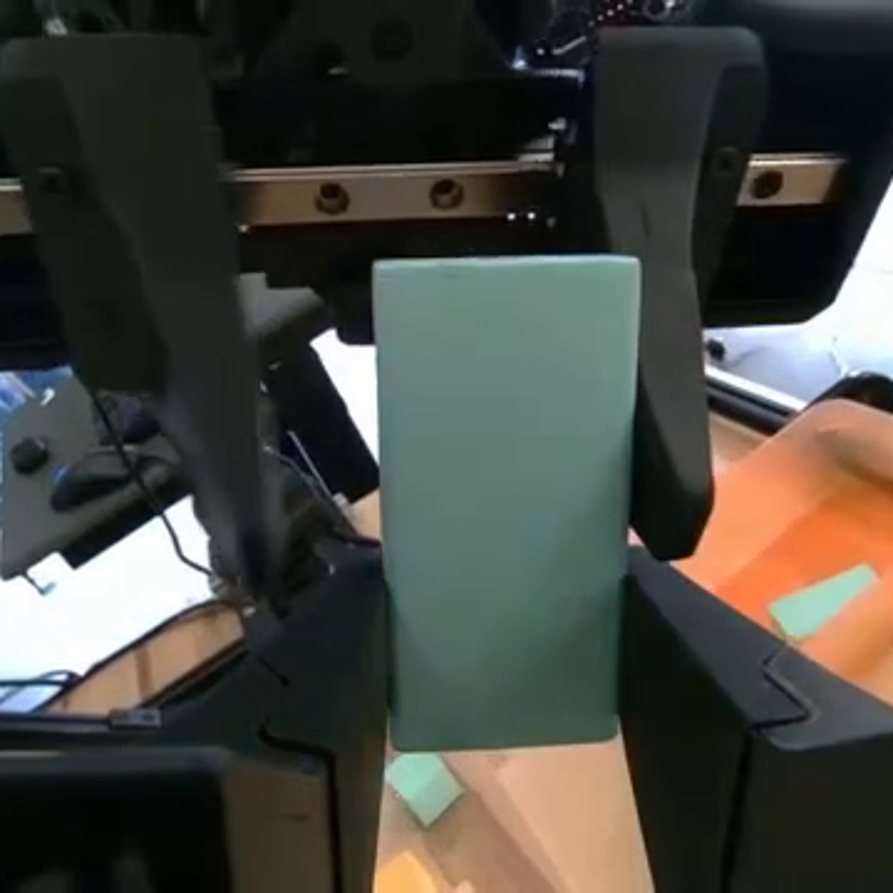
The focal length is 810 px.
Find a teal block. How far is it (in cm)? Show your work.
Pixel: (504, 499)
Edges: (506, 256), (516, 747)
Size in pixels = √((516 − 506)² + (747 − 256)²) = 491 px
Real size ≈ 6.1 cm
Depth = focal length × real size ÷ size in pixels = 810 × 6.1 ÷ 491 = 10.1 cm
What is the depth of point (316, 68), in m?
0.135
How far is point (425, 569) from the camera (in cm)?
9.6
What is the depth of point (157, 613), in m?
0.790
